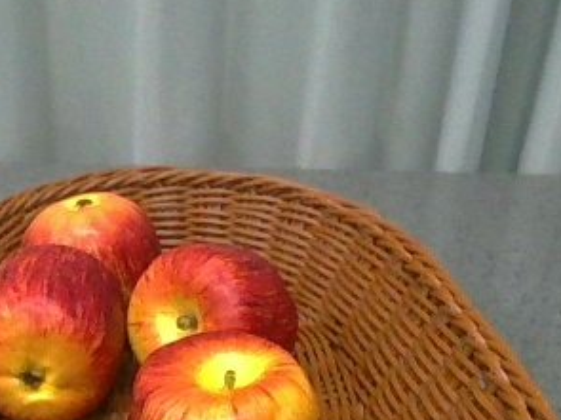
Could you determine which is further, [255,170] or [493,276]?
[255,170]

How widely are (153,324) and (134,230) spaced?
63mm

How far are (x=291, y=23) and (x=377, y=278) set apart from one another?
1.058 ft

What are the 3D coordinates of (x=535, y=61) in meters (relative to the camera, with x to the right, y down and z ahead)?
(0.209, -0.121, 0.683)

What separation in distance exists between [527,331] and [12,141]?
1.431 ft

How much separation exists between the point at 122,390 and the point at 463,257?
27.9 centimetres

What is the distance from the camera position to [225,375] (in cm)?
24.5

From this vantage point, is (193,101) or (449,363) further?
(193,101)

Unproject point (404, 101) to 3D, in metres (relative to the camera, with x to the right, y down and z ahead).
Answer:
(0.103, -0.091, 0.686)

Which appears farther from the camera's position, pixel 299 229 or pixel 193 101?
pixel 193 101

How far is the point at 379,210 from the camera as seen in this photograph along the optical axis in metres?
0.592

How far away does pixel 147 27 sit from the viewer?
0.599 meters

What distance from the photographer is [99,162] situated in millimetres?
669

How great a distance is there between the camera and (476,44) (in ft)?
2.131

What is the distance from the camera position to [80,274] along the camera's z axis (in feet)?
0.991

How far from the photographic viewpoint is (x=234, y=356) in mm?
251

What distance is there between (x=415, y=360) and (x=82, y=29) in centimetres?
42.9

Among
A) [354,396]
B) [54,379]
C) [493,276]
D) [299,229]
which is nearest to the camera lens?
[54,379]

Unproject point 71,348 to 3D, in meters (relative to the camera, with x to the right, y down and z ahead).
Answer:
(-0.081, 0.054, 0.284)

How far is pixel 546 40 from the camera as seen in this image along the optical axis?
2.219 ft

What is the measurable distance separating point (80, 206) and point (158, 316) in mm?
80

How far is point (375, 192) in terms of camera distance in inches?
24.64

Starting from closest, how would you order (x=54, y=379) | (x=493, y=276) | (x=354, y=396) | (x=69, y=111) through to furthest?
(x=54, y=379) → (x=354, y=396) → (x=493, y=276) → (x=69, y=111)
